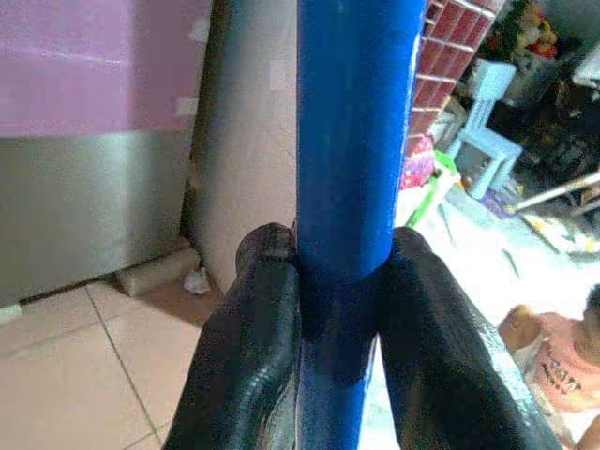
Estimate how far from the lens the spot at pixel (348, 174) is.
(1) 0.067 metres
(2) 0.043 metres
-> 1
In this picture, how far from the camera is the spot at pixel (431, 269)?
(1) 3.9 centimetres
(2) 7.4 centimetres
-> 2
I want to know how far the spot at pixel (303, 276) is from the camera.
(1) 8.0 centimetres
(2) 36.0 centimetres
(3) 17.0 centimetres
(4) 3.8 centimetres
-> 1
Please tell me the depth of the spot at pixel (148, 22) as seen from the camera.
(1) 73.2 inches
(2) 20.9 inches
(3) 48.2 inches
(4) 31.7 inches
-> 2
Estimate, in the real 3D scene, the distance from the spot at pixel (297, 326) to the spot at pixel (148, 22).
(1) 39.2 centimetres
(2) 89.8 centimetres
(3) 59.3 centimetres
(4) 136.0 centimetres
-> 3
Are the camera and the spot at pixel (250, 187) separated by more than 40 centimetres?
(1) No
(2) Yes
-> 2
